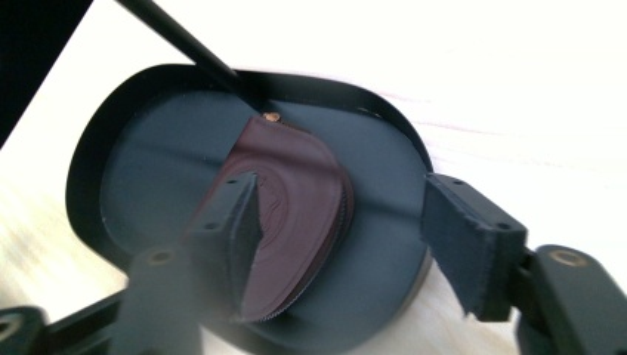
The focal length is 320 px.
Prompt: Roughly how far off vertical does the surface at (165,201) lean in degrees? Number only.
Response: 89

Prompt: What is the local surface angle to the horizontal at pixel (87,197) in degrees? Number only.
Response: 86

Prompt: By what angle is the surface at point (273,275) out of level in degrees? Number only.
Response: 1

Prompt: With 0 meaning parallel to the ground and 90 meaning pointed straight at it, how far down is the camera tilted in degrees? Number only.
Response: 60

